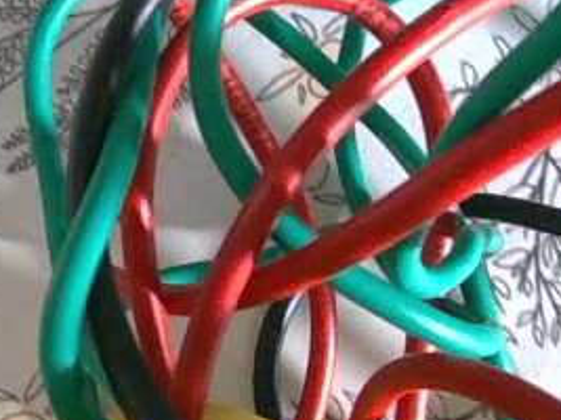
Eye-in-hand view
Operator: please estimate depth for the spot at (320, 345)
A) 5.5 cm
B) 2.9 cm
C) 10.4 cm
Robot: C)
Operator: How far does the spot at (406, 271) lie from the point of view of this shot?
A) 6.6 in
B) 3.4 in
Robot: B)
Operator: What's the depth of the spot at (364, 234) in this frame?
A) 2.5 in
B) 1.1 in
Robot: A)
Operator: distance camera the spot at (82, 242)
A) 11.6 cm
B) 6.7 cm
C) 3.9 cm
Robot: B)
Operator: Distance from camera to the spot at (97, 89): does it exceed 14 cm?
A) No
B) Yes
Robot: A)
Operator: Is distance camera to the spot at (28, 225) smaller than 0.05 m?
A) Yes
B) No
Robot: B)
